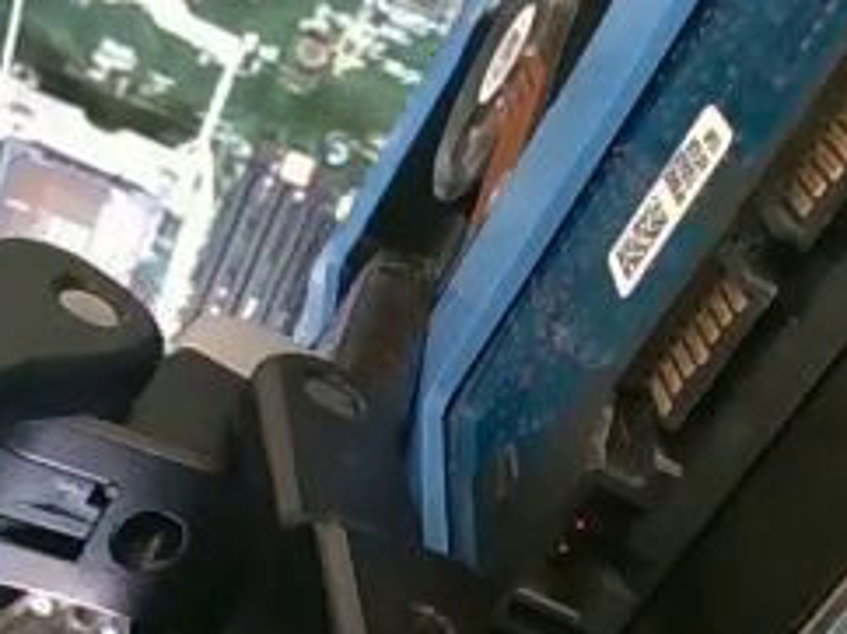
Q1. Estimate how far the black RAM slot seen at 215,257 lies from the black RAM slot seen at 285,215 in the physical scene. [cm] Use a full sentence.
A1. Taking depth into account, the black RAM slot seen at 285,215 and the black RAM slot seen at 215,257 are 2.7 cm apart.

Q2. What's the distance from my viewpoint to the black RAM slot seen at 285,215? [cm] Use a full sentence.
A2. The black RAM slot seen at 285,215 lies at roughly 44.1 cm from the camera.

